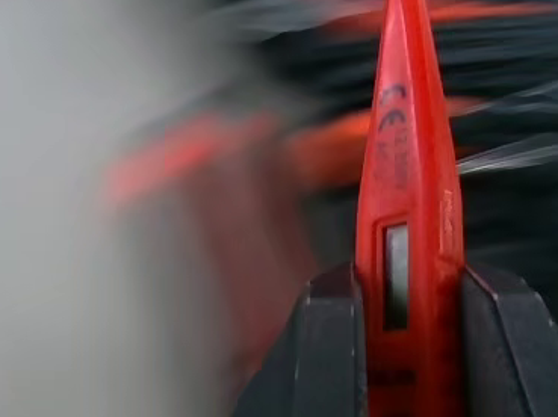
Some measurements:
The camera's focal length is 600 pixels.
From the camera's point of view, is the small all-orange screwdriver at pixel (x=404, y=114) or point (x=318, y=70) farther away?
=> Point (x=318, y=70).
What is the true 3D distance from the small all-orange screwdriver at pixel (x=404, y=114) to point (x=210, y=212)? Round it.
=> 3 inches.
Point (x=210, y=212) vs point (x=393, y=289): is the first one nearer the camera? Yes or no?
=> No.
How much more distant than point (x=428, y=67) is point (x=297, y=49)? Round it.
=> 4 inches.
